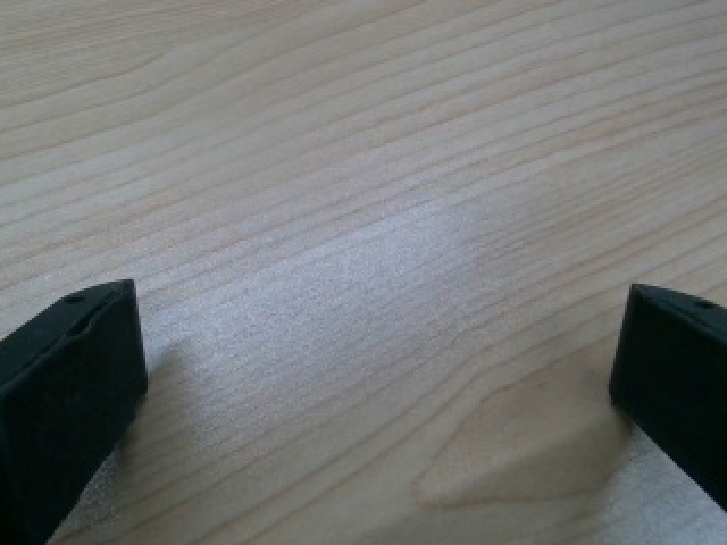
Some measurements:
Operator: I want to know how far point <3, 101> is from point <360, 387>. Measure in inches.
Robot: 4.8in
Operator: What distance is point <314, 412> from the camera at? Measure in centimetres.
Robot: 10.4cm
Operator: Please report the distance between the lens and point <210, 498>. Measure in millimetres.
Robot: 95mm
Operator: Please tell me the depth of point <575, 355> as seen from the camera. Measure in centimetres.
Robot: 11.6cm
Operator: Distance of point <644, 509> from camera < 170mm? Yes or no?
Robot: yes
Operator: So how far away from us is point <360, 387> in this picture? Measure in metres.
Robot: 0.108m
